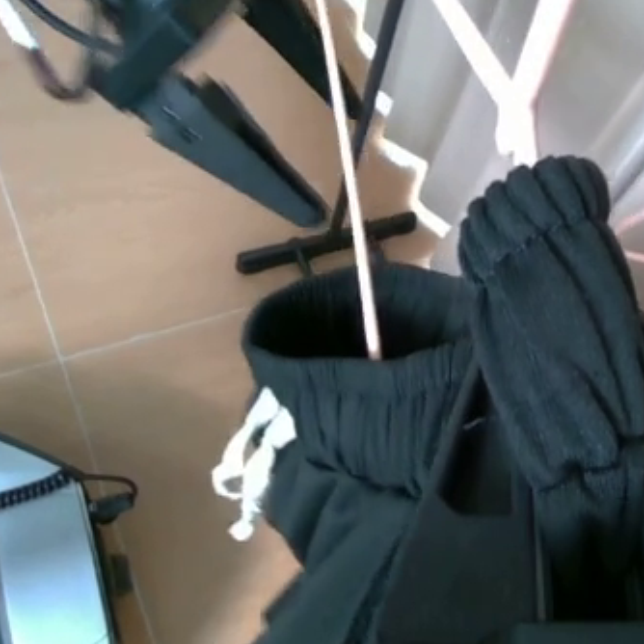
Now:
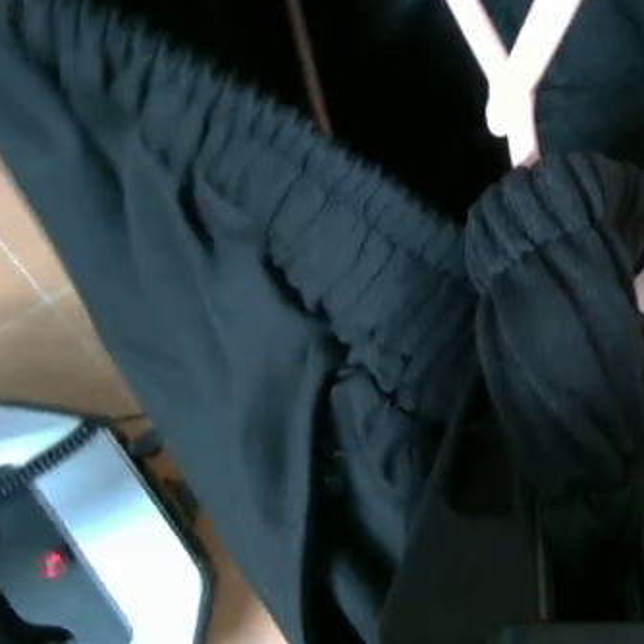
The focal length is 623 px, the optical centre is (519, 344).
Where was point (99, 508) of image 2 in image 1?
[40, 558]
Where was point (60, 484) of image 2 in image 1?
[13, 525]
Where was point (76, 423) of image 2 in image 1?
[54, 469]
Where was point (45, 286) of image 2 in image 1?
[63, 347]
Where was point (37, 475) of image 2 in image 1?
out of view
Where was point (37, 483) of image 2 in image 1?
out of view
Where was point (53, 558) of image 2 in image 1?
out of view
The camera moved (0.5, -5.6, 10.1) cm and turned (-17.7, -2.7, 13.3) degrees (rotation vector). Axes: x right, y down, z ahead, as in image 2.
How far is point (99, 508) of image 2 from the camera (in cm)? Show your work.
Same point in image 1: (40, 558)
Lens distortion: too large to triangulate
Estimated depth ≈ 74.9 cm
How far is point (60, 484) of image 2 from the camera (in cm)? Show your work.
Same point in image 1: (13, 525)
Lens distortion: too large to triangulate
Estimated depth ≈ 74.8 cm
